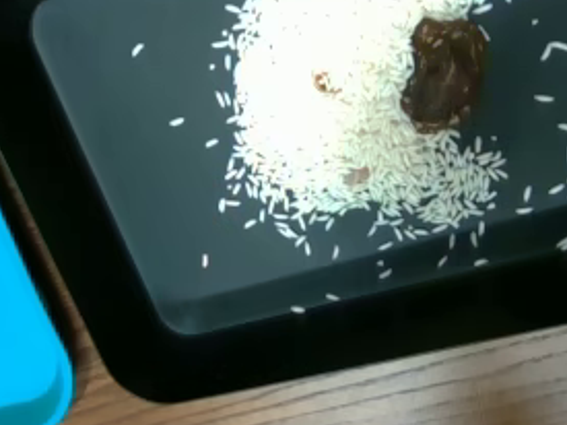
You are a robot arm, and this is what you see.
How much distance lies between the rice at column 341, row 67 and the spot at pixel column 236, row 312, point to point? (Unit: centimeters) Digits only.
12.5
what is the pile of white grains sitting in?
a dark tray
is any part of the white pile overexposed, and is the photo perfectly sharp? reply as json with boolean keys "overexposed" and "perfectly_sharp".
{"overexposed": true, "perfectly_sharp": false}
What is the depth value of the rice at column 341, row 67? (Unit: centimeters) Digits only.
26.2
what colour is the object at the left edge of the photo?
bright blue
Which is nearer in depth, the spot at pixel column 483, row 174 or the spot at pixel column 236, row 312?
spot at pixel column 483, row 174
